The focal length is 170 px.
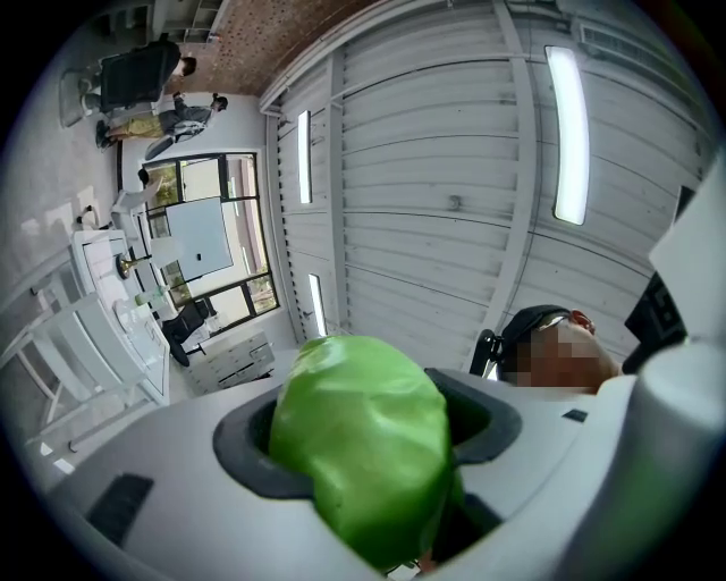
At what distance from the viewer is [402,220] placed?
5.358ft

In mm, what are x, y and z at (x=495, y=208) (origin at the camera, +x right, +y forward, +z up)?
(1016, 1081, 649)

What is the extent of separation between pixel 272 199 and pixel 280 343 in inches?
133.86

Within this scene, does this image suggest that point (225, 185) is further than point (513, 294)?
Yes

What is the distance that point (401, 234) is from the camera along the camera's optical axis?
1696mm

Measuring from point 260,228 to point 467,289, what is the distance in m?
3.873

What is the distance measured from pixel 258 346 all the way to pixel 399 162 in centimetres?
395.0

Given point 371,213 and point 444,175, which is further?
point 371,213

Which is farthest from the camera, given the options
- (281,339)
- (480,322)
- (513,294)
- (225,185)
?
(281,339)

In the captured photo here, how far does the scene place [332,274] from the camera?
7.624 ft

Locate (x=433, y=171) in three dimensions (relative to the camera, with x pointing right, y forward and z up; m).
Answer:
(0.594, 1.263, 1.039)

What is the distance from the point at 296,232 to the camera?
2.944m

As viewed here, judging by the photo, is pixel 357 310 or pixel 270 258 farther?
pixel 270 258

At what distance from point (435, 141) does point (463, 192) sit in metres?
0.524

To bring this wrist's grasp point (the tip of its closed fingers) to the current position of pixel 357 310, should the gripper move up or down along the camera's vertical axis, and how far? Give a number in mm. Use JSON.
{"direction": "down", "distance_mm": 249}

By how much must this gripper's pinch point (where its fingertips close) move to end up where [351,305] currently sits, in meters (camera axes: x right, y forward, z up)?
(-0.238, 2.542, -0.187)

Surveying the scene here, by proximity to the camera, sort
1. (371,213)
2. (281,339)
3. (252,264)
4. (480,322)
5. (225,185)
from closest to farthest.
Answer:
(480,322) → (371,213) → (225,185) → (252,264) → (281,339)

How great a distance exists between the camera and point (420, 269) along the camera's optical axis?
1705mm

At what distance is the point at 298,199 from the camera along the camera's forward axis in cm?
258.8

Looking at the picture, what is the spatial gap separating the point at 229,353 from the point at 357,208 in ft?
11.329

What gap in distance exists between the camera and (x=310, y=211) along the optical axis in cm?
249.9

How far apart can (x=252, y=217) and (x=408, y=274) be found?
3332 millimetres

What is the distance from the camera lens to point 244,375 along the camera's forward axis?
9.937 feet

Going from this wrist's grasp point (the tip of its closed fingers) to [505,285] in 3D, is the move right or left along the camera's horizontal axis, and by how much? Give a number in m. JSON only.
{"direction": "right", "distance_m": 1.121}

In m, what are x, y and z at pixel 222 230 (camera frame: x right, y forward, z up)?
(-2.276, 2.178, 0.951)

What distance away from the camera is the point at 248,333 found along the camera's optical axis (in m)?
3.075

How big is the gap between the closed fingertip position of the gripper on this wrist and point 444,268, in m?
1.632
